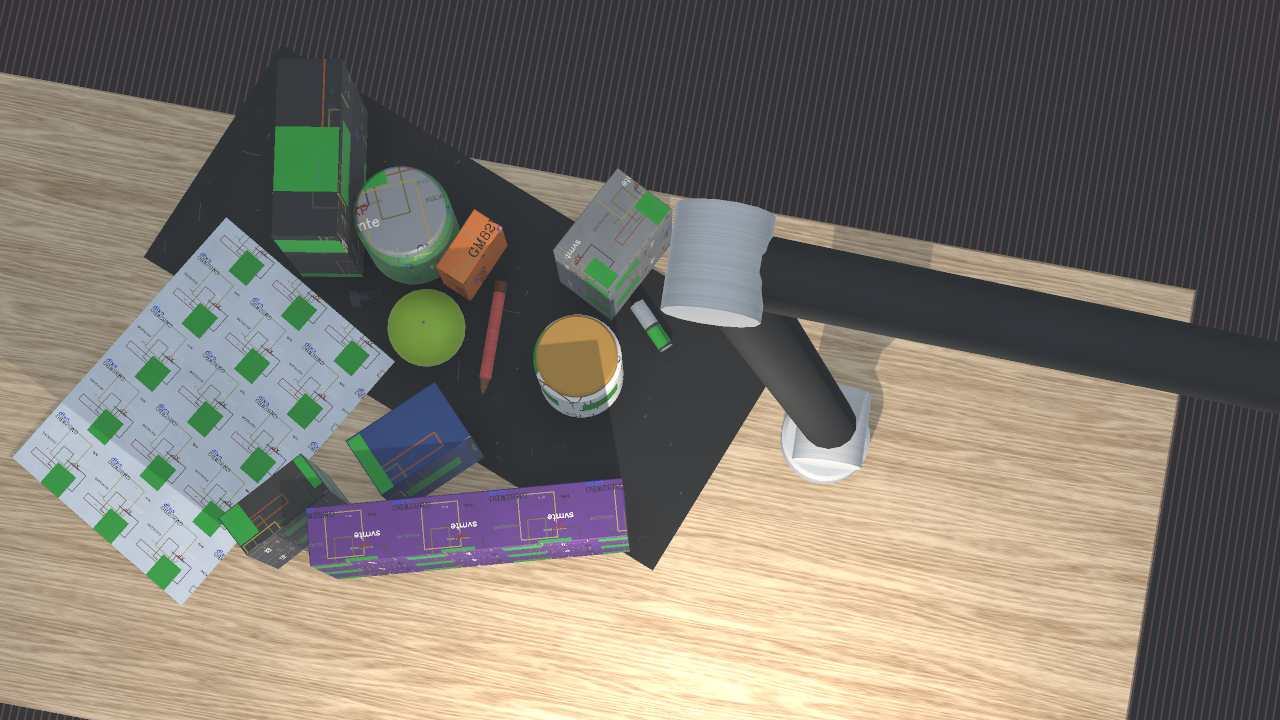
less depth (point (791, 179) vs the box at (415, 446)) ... the box at (415, 446)
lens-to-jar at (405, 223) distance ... 230 cm
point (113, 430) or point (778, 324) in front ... point (778, 324)
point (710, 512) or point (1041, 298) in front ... point (1041, 298)
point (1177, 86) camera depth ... 327 cm
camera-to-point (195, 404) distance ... 242 cm
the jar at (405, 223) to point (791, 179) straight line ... 104 cm
